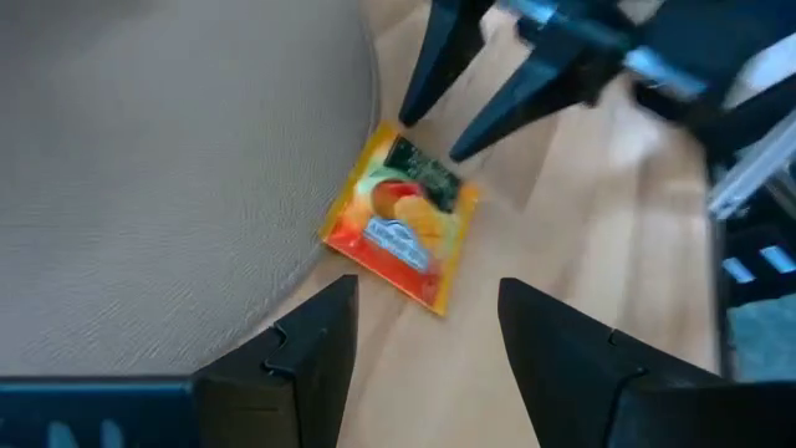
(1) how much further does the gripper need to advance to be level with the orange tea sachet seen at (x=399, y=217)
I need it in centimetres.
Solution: 7.9 centimetres
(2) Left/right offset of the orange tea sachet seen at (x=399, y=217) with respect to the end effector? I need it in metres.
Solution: left by 0.011 metres
